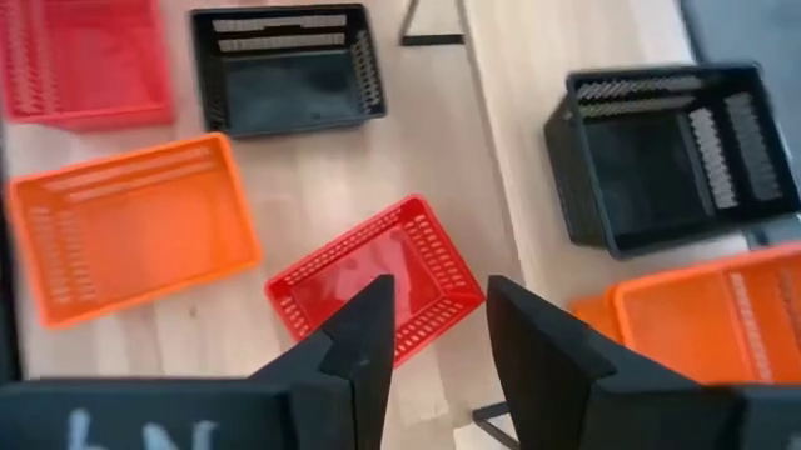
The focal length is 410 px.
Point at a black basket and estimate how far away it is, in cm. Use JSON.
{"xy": [288, 63], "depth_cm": 40.5}
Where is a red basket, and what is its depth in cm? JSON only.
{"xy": [398, 244], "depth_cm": 39.9}
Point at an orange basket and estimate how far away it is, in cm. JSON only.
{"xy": [132, 220], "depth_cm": 34.8}
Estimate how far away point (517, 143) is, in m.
0.28
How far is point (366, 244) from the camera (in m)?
0.39
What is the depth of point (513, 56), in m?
0.29
